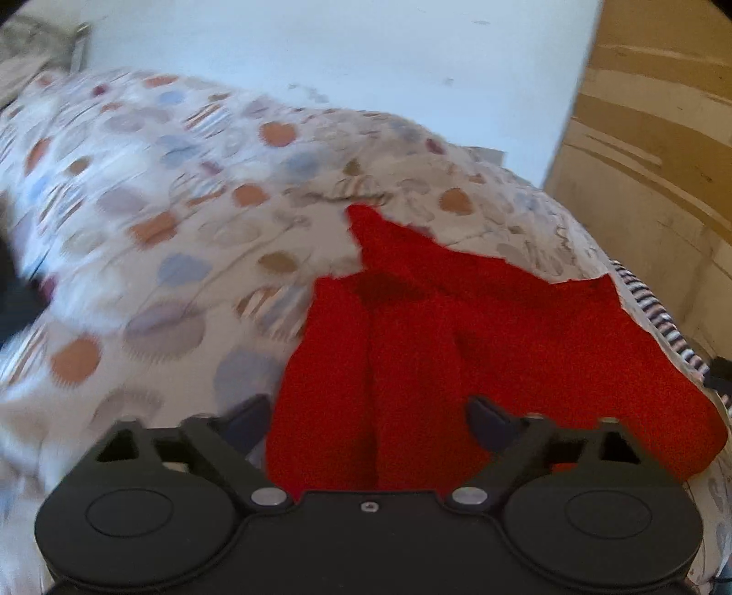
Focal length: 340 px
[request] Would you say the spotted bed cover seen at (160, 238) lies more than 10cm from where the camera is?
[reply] Yep.
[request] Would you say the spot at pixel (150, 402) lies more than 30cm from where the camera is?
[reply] Nope.
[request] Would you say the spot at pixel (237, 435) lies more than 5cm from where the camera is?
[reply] Yep.
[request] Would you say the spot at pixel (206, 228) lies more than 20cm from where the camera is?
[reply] Yep.
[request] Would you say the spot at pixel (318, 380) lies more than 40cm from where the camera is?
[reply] Nope.
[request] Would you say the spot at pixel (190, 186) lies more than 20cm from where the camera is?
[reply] Yep.
